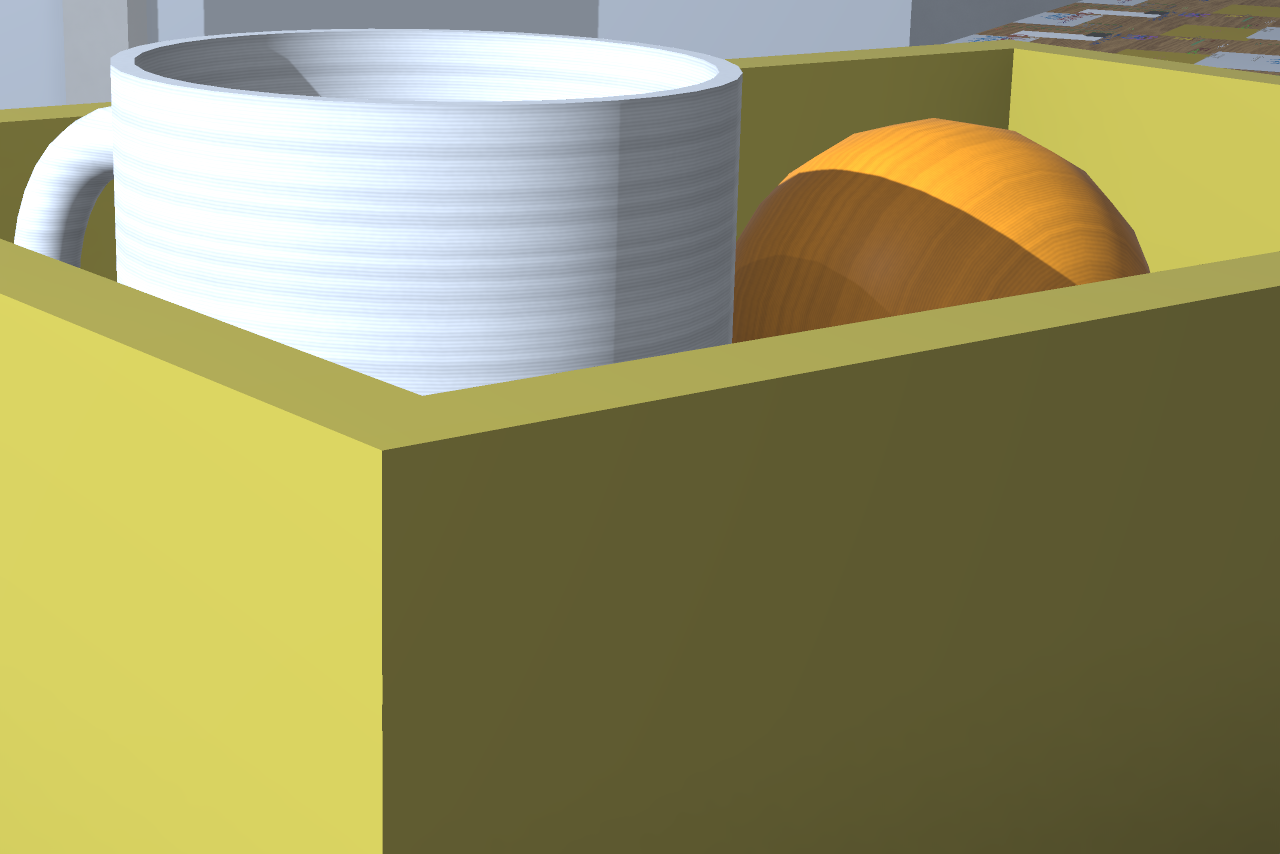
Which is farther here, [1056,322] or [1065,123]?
[1065,123]

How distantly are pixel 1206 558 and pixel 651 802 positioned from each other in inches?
3.32

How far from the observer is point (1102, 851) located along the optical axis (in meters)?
0.277

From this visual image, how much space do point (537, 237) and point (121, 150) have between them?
56 millimetres

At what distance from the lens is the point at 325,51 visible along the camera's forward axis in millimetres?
342

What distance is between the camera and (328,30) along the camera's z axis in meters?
0.343

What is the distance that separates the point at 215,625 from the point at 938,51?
0.313 m

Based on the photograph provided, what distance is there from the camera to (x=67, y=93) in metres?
3.632

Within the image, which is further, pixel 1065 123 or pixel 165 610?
pixel 1065 123

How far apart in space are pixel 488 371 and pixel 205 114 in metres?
0.045

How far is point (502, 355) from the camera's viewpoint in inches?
11.01

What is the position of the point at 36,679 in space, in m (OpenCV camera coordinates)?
(-0.066, 0.028, 0.259)

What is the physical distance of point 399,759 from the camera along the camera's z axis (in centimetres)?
20.7

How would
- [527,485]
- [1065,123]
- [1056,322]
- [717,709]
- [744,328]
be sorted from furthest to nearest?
[1065,123]
[744,328]
[1056,322]
[717,709]
[527,485]

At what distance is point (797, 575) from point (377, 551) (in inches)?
1.97

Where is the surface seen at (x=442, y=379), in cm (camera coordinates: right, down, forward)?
(-2.3, -0.6, 27.9)

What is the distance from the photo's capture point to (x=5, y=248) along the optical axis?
275mm

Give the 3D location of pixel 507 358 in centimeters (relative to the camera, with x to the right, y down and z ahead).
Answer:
(-1.6, -0.8, 28.0)

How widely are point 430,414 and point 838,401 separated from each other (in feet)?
0.144

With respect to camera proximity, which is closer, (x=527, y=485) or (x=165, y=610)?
(x=527, y=485)

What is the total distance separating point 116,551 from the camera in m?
0.239

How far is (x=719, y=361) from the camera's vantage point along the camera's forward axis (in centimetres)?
23.1

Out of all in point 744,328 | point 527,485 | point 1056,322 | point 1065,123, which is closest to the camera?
point 527,485
